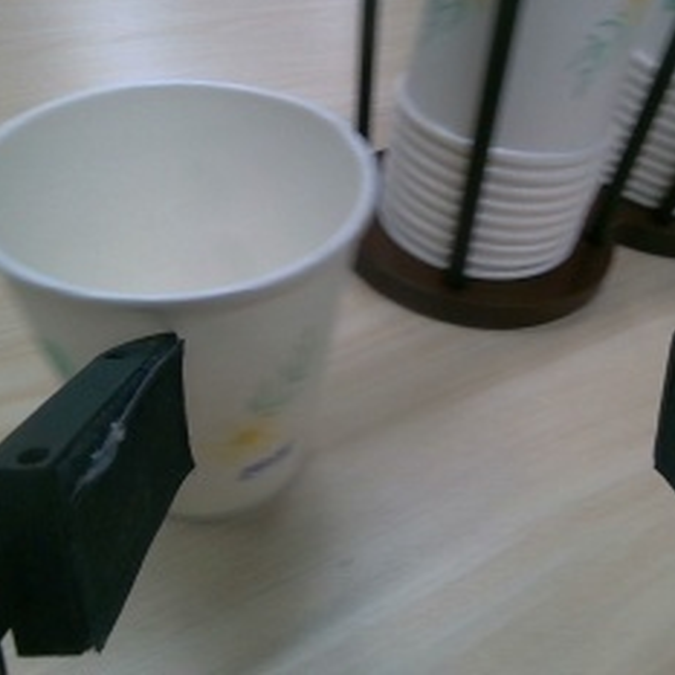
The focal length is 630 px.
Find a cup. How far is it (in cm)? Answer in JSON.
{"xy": [169, 270], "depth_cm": 15.7}
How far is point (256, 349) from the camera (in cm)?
11.0
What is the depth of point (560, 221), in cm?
20.1
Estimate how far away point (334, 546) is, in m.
0.150
